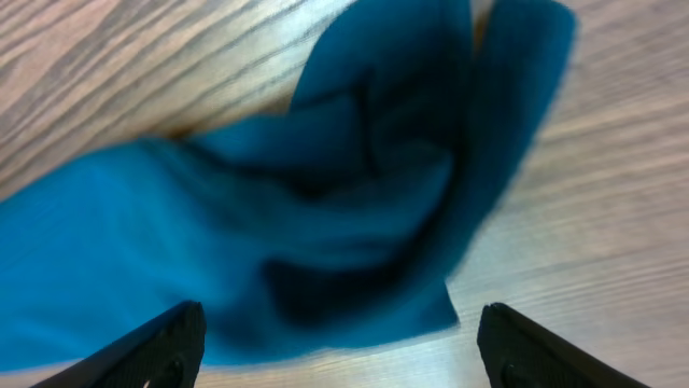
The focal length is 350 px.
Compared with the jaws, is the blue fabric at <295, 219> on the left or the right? left
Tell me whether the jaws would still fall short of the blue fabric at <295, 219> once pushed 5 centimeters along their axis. yes
